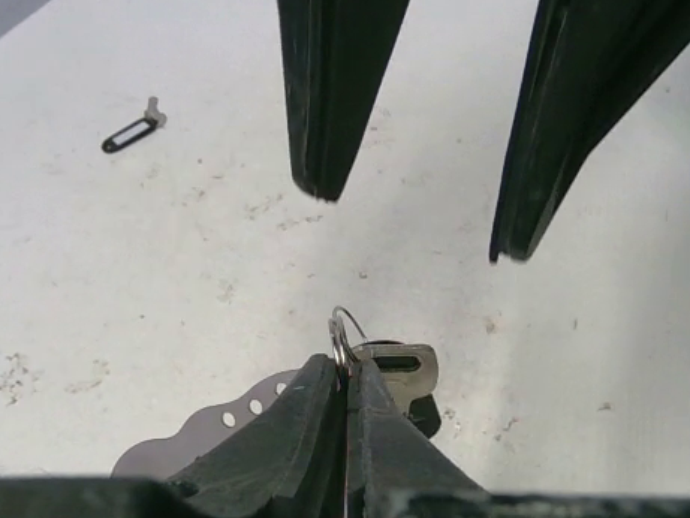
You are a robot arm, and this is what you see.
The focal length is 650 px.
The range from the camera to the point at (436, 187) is 420 millimetres.
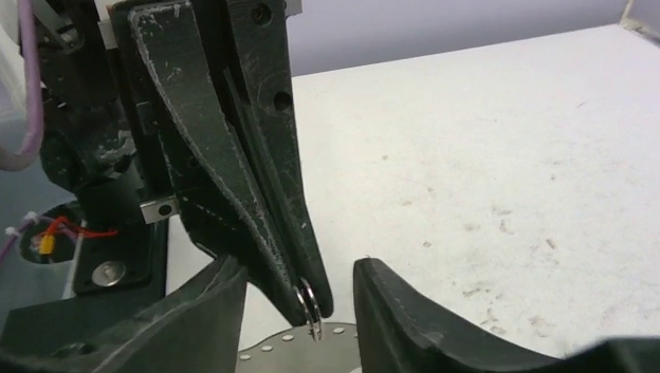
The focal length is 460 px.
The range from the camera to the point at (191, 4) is 165 millimetres.
